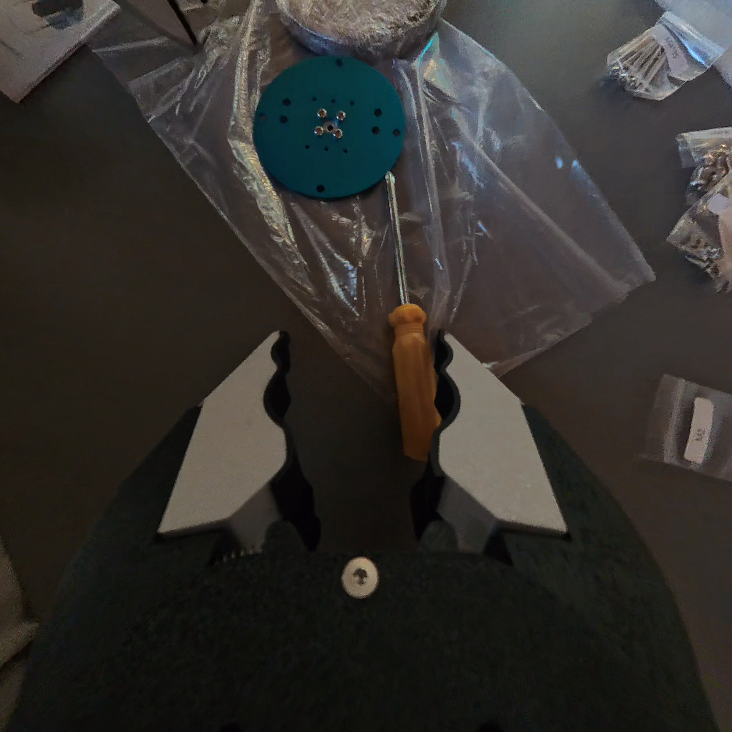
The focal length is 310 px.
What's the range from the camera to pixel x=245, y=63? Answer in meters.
0.172 m
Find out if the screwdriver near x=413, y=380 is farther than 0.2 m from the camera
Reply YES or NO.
NO
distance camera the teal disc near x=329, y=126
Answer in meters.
0.163 m
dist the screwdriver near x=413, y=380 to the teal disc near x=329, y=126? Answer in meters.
0.142 m
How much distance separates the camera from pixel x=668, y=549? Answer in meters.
0.139 m
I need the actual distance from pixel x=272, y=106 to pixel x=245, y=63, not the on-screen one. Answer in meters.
0.037 m
